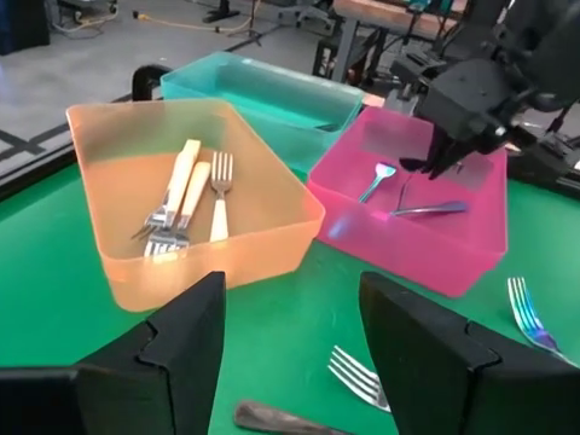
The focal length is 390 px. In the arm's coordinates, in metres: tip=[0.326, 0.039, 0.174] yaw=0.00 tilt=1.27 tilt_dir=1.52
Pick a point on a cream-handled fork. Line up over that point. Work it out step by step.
Cream-handled fork: pixel (222, 157)
Going straight down, the gripper lands: below the picture
Error right in the picture ≈ -0.029 m
Error up in the picture ≈ 0.363 m
Picture right, in the arm's axes = (cos(yaw), sin(yaw)) = (cos(0.00), sin(0.00)) = (1.000, 0.000)
Picture up, in the arm's axes = (-sin(yaw), cos(yaw)) = (0.000, 1.000)
Move = error right · picture right + error up · picture up = -0.029 · (1.000, 0.000) + 0.363 · (0.000, 1.000) = (-0.029, 0.363) m
Target = tip + move = (0.326, 0.039) + (-0.029, 0.363) = (0.297, 0.402) m
Length of the move = √((-0.029)² + 0.363²) = 0.364 m
Already lined up (within 0.02 m)? 0.364 ≥ 0.02, so no
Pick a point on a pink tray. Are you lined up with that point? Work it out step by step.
Pink tray: pixel (438, 249)
Going straight down, the gripper lands: below the picture
Error right in the picture ≈ 0.166 m
Error up in the picture ≈ 0.177 m
Picture right, in the arm's axes = (cos(yaw), sin(yaw)) = (cos(0.00), sin(0.00)) = (1.000, 0.000)
Picture up, in the arm's axes = (-sin(yaw), cos(yaw)) = (0.000, 1.000)
Move = error right · picture right + error up · picture up = 0.166 · (1.000, 0.000) + 0.177 · (0.000, 1.000) = (0.166, 0.177) m
Target = tip + move = (0.326, 0.039) + (0.166, 0.177) = (0.492, 0.216) m
Length of the move = √(0.166² + 0.177²) = 0.243 m
Lined up (within 0.02 m)? 0.243 ≥ 0.02, so no
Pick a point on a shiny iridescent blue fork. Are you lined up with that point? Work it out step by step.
Shiny iridescent blue fork: pixel (539, 337)
Going straight down, the gripper lands: below the picture
Error right in the picture ≈ 0.270 m
Error up in the picture ≈ 0.134 m
Picture right, in the arm's axes = (cos(yaw), sin(yaw)) = (cos(0.00), sin(0.00)) = (1.000, 0.000)
Picture up, in the arm's axes = (-sin(yaw), cos(yaw)) = (0.000, 1.000)
Move = error right · picture right + error up · picture up = 0.270 · (1.000, 0.000) + 0.134 · (0.000, 1.000) = (0.270, 0.134) m
Target = tip + move = (0.326, 0.039) + (0.270, 0.134) = (0.596, 0.173) m
Length of the move = √(0.270² + 0.134²) = 0.301 m
Lined up (within 0.02 m)? 0.301 ≥ 0.02, so no
